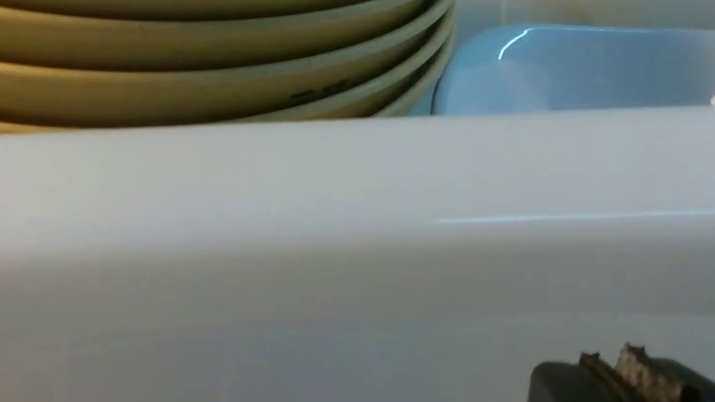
- How much further from the lens than the spot at pixel (342, 5) is the spot at pixel (484, 70) in centimeters? Leave out the unit.
= 6.4
- What's the distance from my viewpoint to the spot at pixel (557, 97) in centimeters? Leave out the unit.
= 28.7
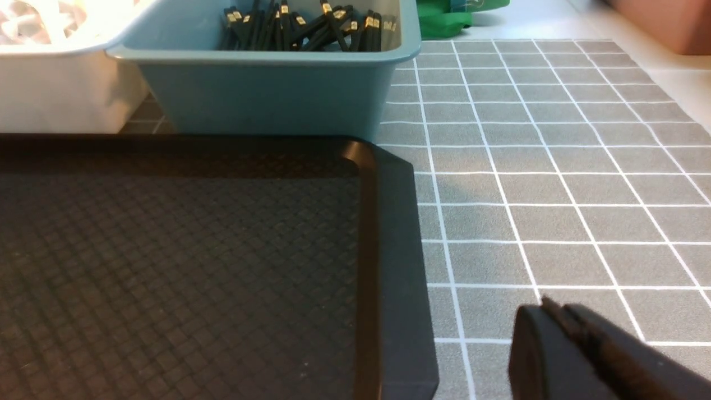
- How much further from the lens than the spot at pixel (392, 286) is the spot at pixel (672, 129) in centimeters? Leave out the unit.
= 17.8
- What's the distance from my viewpoint to the spot at pixel (410, 46) in centimeters? Leave out the unit.
= 36.3
